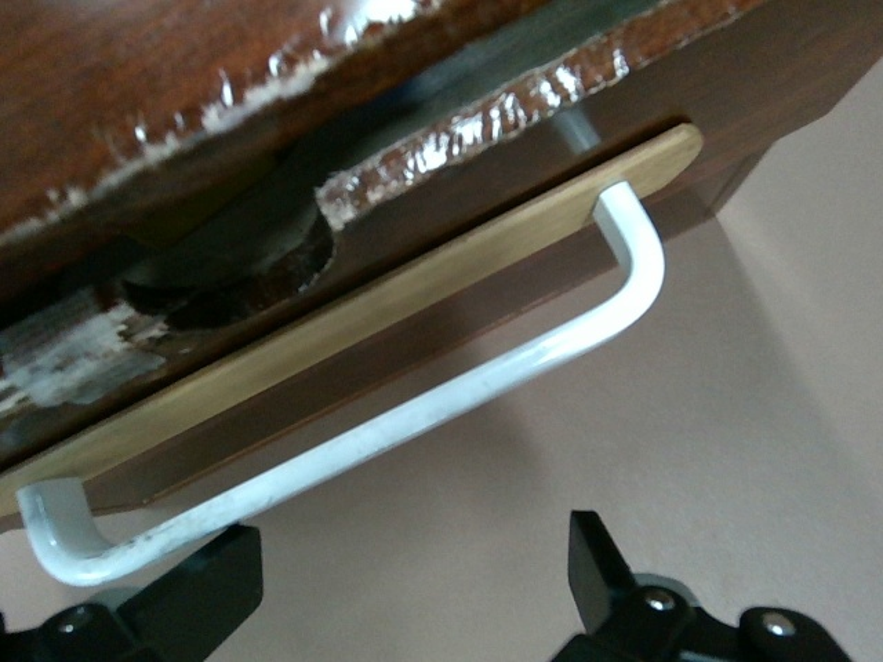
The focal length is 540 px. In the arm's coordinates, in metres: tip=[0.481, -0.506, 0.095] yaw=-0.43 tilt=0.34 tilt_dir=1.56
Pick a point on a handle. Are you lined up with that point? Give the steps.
Handle: pixel (413, 415)
Where the gripper would land: (457, 507)
Error right in the image ≈ 0.011 m (measured parallel to the ground, though from here the point appears left of the landing spot)
Error up in the image ≈ 0.034 m
Image right, in the arm's axes = (cos(yaw), sin(yaw)) = (cos(-0.43), sin(-0.43)) = (0.909, -0.417)
Image up, in the arm's axes = (-sin(yaw), cos(yaw)) = (0.417, 0.909)
Move = error right × image right + error up × image up = 0.011 × (0.909, -0.417) + 0.034 × (0.417, 0.909) = (0.024, 0.026) m
Target = tip + move = (0.481, -0.506) + (0.024, 0.026) = (0.505, -0.480) m
Distance to move = √(0.024² + 0.026²) = 0.035 m
Lined up (within 0.02 m)? 0.035 ≥ 0.02, so no
